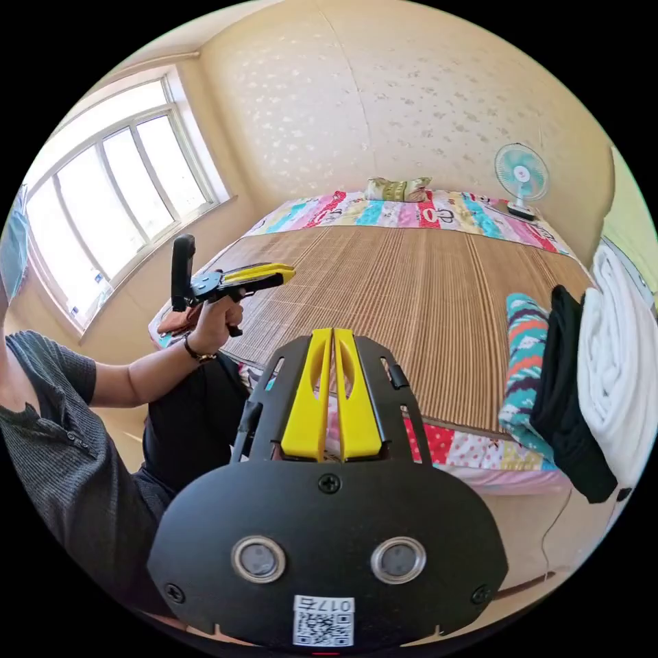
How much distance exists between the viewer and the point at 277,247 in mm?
913

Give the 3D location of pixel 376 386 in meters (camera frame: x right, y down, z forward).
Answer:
(0.021, 0.023, 0.080)

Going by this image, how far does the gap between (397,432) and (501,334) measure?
49.2cm

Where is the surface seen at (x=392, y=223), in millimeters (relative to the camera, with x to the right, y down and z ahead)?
(318, -546, 831)

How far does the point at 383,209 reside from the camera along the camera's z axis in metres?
0.974

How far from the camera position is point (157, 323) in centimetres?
77.8

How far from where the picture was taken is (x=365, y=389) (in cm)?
8.0

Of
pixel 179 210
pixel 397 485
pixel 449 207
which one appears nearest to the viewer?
pixel 397 485

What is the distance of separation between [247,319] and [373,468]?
0.623 m

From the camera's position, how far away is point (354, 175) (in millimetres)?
1194

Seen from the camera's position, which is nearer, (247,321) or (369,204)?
(247,321)

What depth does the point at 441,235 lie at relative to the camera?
0.673m

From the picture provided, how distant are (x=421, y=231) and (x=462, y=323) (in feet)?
1.771

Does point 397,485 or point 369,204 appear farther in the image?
point 369,204

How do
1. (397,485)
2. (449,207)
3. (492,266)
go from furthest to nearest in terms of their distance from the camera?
(449,207) → (492,266) → (397,485)

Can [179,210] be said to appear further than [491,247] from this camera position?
Yes

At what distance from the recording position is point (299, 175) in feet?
4.408

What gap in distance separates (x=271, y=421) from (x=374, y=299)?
0.498 m

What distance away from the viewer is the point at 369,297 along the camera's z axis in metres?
0.534

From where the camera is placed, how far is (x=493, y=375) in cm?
30.6

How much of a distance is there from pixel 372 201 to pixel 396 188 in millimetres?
187

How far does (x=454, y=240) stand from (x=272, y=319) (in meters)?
0.762

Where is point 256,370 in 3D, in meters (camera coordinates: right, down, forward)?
(-0.181, 0.093, 0.462)
